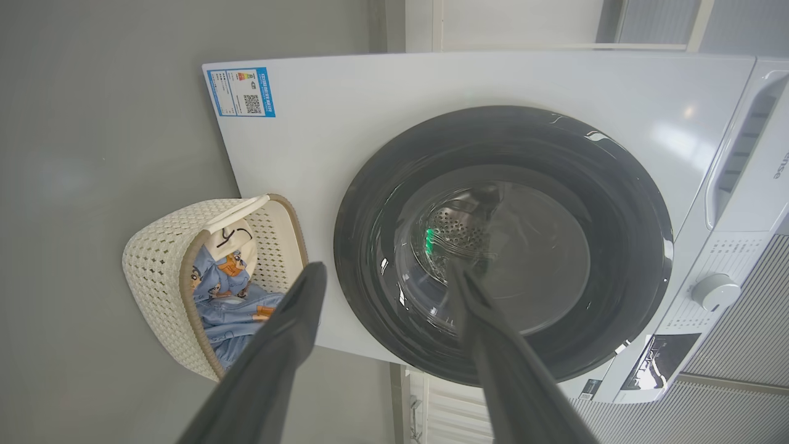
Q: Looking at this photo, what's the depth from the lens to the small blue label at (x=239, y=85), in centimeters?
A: Depth: 42.8 centimeters.
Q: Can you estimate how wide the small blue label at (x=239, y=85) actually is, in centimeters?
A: 6.5 centimeters
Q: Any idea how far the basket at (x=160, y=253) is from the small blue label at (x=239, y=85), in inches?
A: Just about 9.7 inches.
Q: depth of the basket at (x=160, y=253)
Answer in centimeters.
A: Roughly 35.0 centimeters from the viewpoint.
